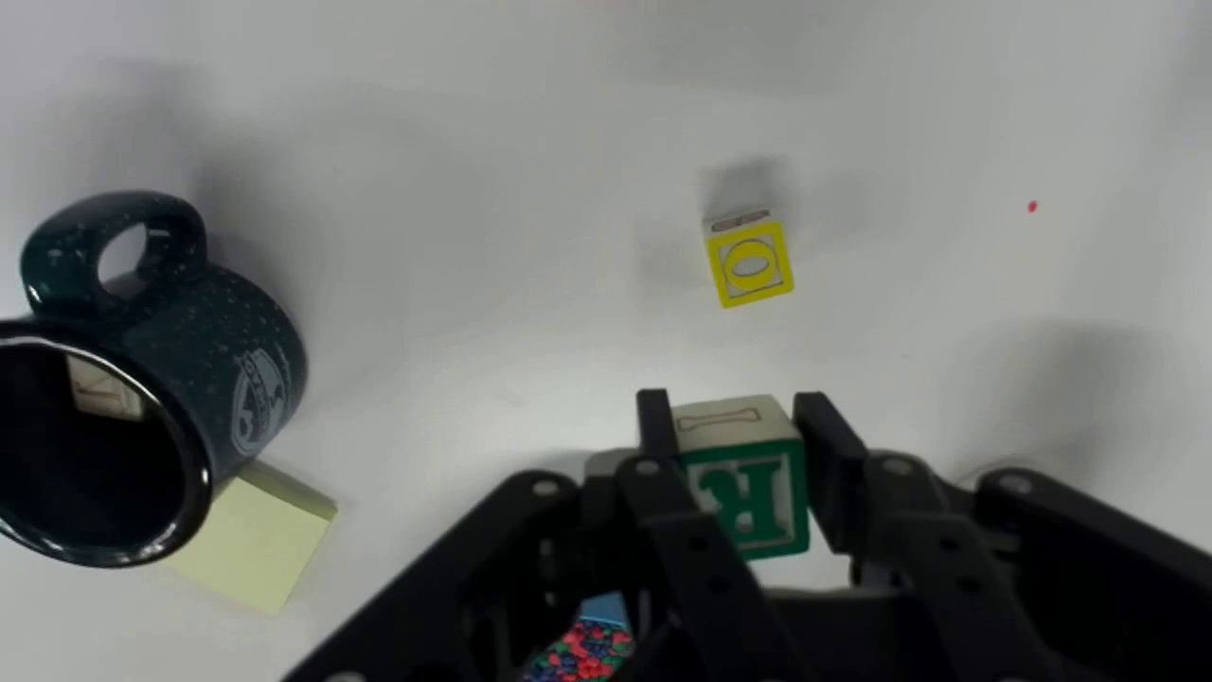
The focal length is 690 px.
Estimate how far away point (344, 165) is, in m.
0.300
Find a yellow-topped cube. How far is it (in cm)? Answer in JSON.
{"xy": [750, 266], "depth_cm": 27.8}
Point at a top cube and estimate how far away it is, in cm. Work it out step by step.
Position in the image: (748, 497)
Endpoints: (733, 398), (757, 559)
Apparent span = √((757 - 733)² + (559 - 398)²) = 163 px
Physical span ≈ 4.0 cm
Distance from the camera = focal length × physical span / apparent span = 690 × 4.0 / 163 = 16.9 cm
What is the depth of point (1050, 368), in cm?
32.1
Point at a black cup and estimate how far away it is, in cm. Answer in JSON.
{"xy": [252, 350], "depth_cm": 30.3}
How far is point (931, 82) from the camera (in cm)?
27.3
